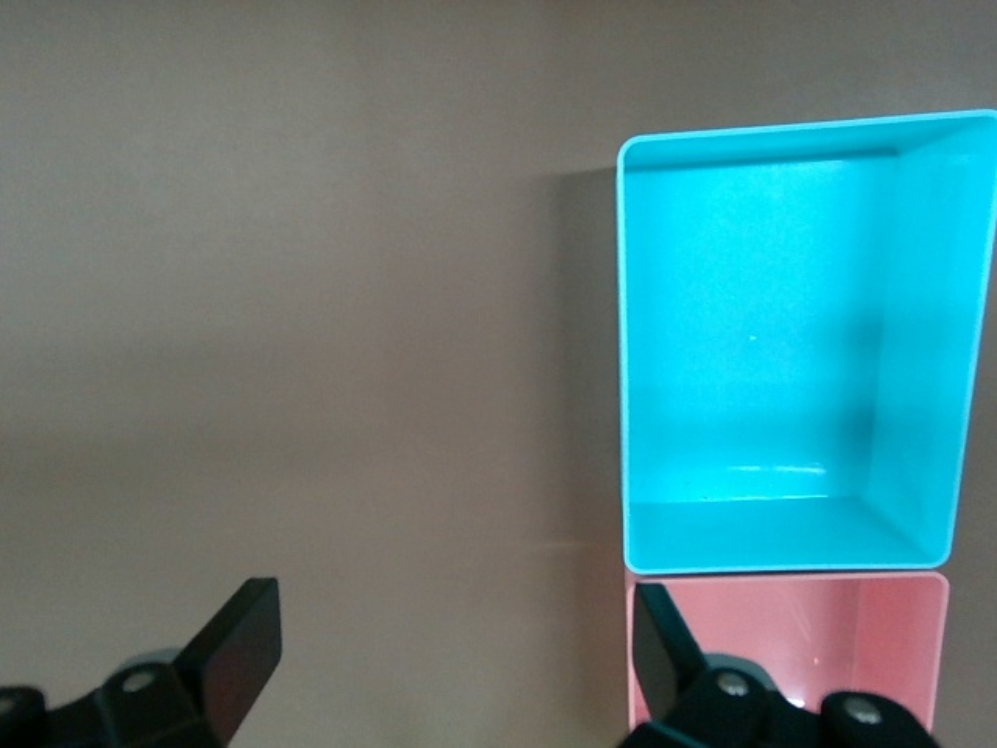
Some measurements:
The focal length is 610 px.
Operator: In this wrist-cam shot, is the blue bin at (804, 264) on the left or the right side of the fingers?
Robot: It's right for the blue bin at (804, 264).
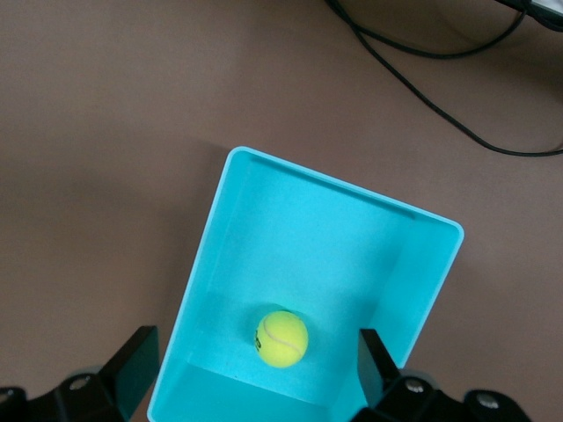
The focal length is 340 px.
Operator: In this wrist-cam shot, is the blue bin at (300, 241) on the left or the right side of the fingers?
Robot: It's right for the blue bin at (300, 241).
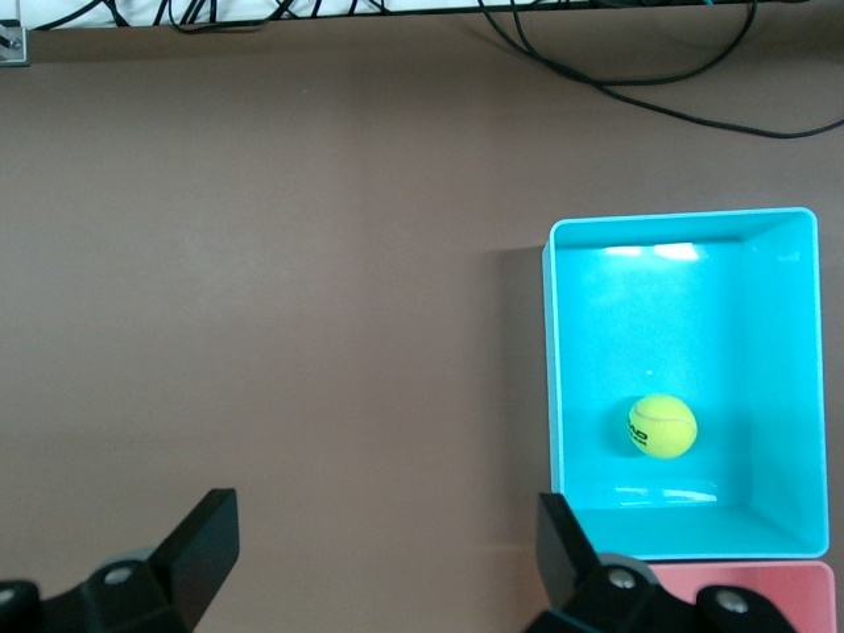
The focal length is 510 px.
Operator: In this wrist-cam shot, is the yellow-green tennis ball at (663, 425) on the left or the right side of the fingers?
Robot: It's right for the yellow-green tennis ball at (663, 425).
